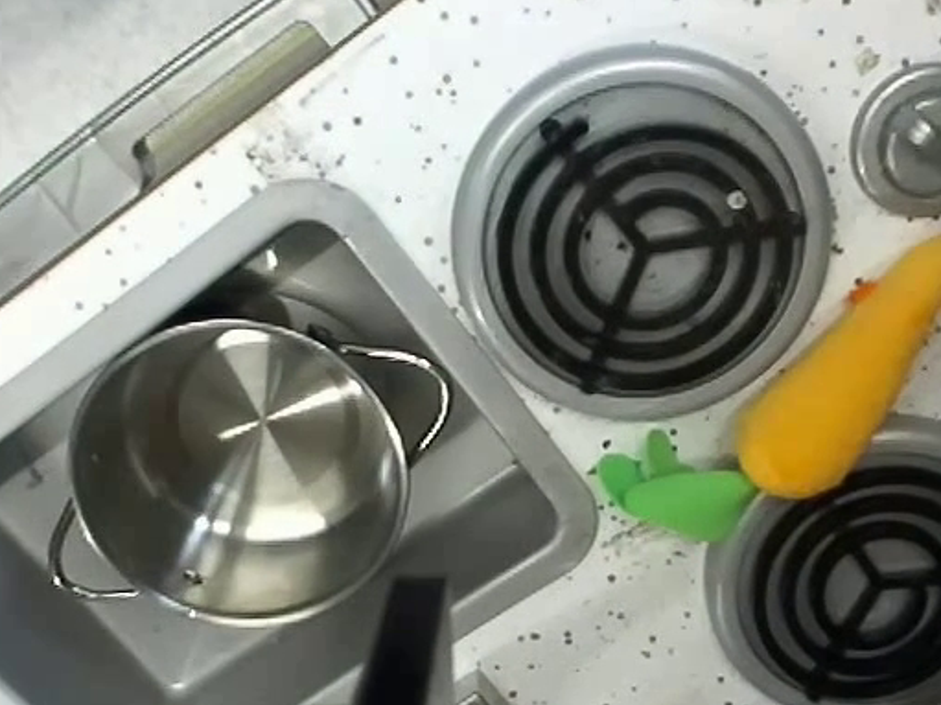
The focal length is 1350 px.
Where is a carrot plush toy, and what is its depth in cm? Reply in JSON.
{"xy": [844, 385], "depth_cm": 47.9}
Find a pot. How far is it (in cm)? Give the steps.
Location: (243, 470)
Opposite edges: (70, 472), (407, 472)
Apparent size = 407 - 70 = 337 px
Physical size ≈ 12.8 cm
Distance = focal length · physical size / apparent size = 1350 · 12.8 / 337 = 51.3 cm
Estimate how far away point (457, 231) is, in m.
0.47
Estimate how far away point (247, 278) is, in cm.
49.7
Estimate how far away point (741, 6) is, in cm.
45.2
